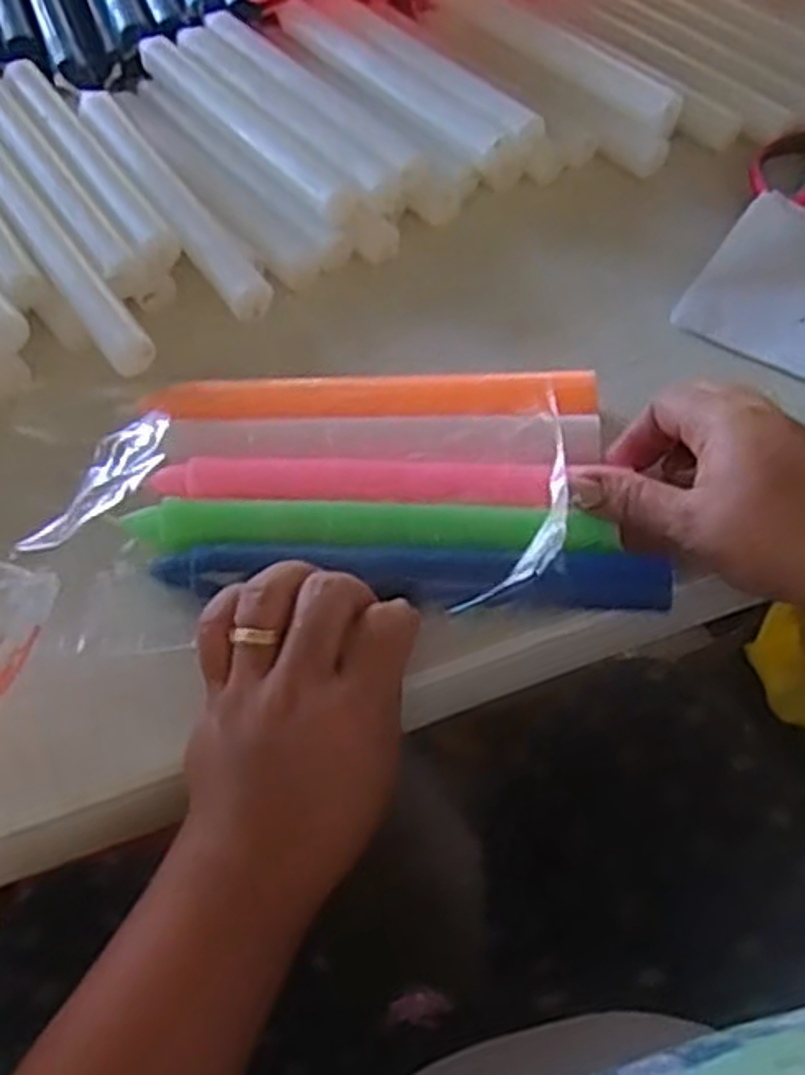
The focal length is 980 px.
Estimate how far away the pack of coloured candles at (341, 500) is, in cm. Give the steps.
Opposite edges: (15, 557), (582, 512)
Real size ≈ 24.3 cm
Apparent size = sqrt((582 - 15)^2 + (557 - 512)^2) = 569 px
Distance = focal length * real size / apparent size = 980 * 24.3 / 569 = 41.9 cm
